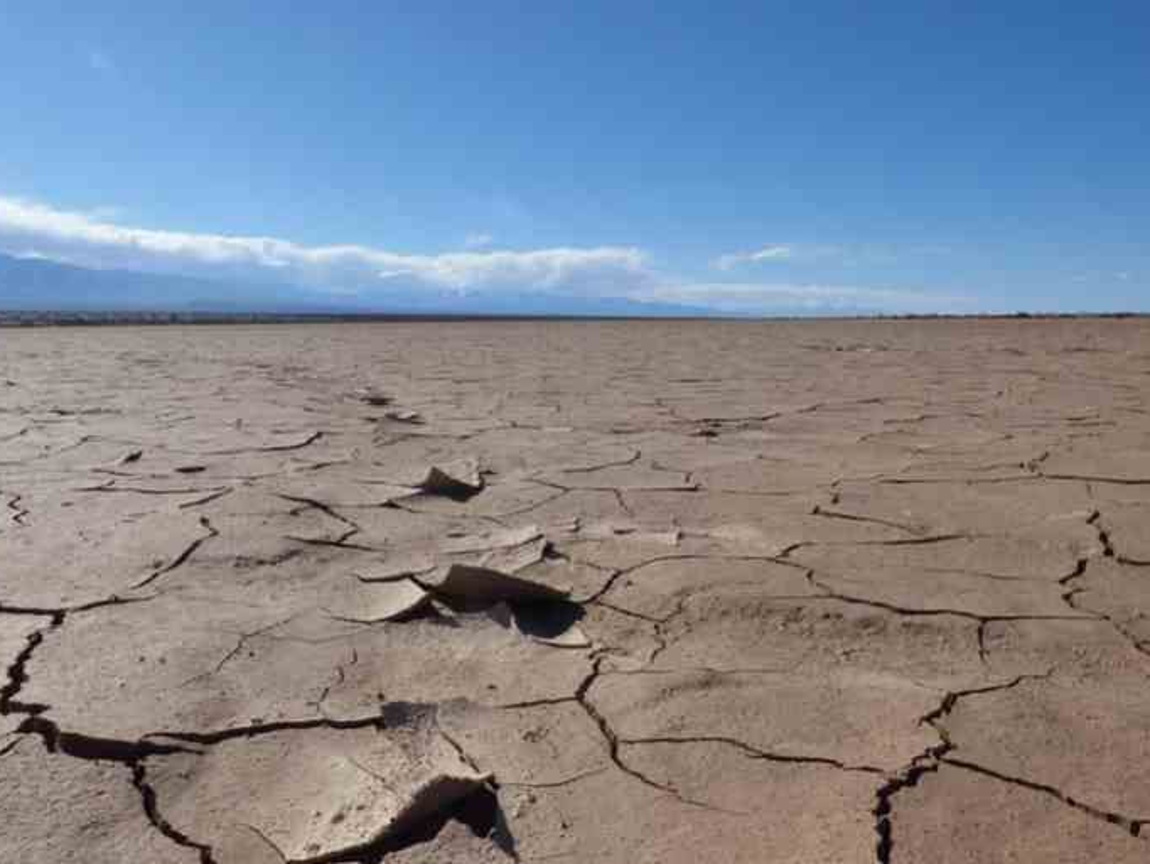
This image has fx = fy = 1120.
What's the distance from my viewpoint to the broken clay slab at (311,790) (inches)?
32.3 in

